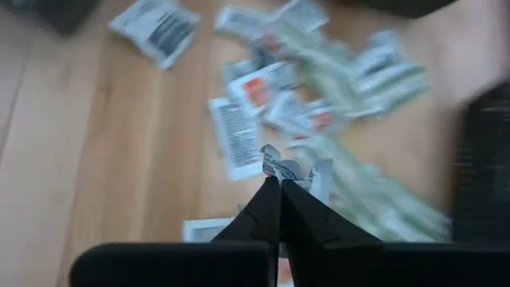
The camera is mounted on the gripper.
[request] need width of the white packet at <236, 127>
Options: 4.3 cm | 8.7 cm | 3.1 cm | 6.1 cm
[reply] 3.1 cm
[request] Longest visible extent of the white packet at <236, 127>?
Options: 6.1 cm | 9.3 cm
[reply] 6.1 cm
